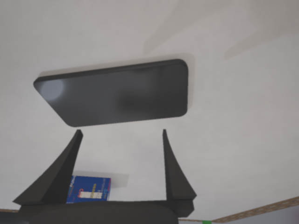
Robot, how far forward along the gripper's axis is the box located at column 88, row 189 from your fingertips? 0.032 m
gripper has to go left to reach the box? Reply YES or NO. YES
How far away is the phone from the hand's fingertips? 0.049 m
